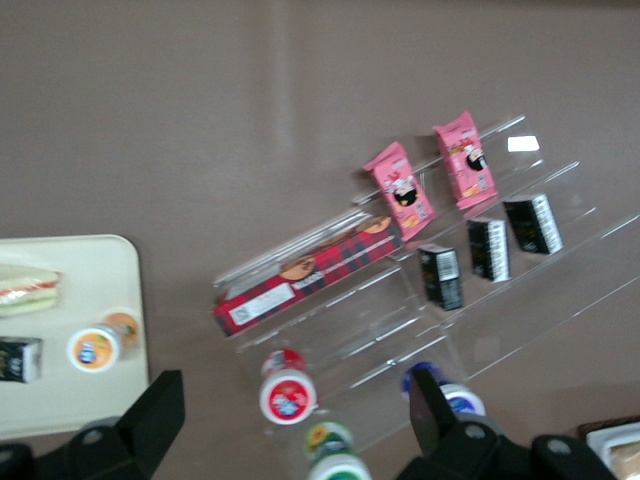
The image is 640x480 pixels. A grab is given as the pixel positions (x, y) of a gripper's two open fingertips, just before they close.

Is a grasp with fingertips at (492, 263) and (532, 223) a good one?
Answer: No

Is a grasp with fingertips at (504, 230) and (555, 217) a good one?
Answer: Yes

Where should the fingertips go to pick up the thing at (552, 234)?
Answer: [[526, 190], [533, 259]]

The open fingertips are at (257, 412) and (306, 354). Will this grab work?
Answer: Yes

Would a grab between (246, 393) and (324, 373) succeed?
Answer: Yes

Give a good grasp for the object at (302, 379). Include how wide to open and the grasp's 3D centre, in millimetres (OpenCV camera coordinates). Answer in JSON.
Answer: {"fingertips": [[251, 393], [322, 382]], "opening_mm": 79, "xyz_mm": [-42, 165, 430]}

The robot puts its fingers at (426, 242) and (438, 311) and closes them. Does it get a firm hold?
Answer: Yes

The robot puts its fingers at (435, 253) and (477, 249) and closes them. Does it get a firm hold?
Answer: No

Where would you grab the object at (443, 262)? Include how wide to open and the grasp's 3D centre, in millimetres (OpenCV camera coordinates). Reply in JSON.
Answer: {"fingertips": [[410, 278], [464, 263]], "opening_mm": 72, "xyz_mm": [139, 37, 474]}

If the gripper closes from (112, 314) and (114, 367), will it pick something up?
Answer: Yes

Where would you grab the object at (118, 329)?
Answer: [[83, 318], [125, 364]]

